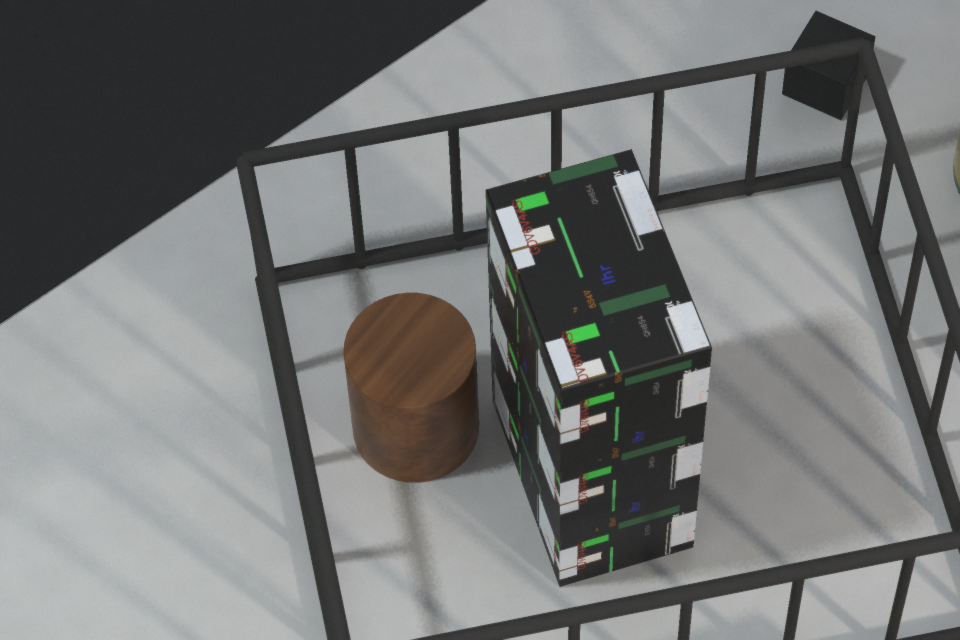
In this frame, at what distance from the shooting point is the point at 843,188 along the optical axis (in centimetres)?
146.5

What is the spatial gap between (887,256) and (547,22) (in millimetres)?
208

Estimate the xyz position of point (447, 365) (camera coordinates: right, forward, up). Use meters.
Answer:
(-0.014, 1.340, -0.020)

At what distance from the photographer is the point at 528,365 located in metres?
1.271

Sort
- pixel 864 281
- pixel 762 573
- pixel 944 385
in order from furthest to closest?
1. pixel 864 281
2. pixel 944 385
3. pixel 762 573

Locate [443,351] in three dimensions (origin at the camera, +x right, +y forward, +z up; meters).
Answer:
(-0.016, 1.343, -0.014)

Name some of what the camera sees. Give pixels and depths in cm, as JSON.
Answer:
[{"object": "block", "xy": [824, 77], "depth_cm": 146.2}, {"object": "box", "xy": [596, 365], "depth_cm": 121.1}]

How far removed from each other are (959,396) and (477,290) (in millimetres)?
228

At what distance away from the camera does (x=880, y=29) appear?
151.1cm

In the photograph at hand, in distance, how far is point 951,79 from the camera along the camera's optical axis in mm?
1495

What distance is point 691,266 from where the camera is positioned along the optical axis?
1446 mm

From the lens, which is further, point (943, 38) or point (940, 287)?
point (943, 38)

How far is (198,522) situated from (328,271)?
0.455ft

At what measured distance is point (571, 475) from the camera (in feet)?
4.176

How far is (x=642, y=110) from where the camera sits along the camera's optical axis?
4.887ft

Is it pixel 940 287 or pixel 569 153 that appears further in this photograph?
pixel 569 153

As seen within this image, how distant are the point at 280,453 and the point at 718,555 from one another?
8.01 inches

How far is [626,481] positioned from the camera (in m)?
1.294
